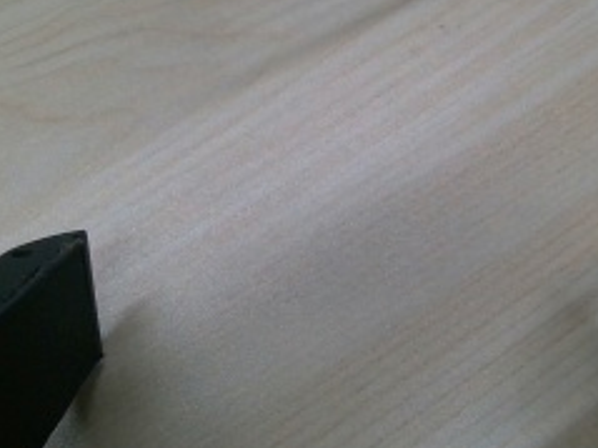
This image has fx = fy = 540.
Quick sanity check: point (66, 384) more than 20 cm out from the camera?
no
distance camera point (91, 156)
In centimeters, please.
11.7 cm
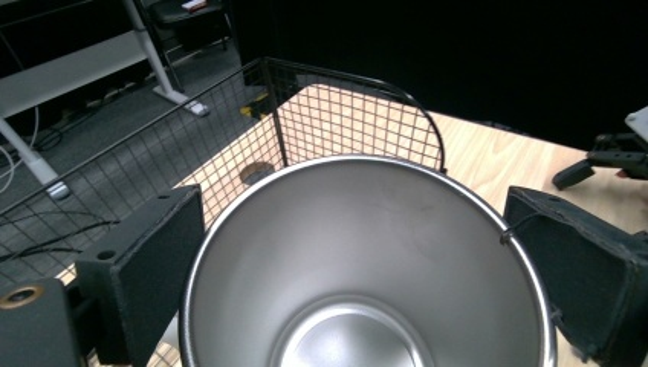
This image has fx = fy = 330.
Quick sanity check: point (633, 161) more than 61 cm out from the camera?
no
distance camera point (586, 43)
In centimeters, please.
72.0 cm
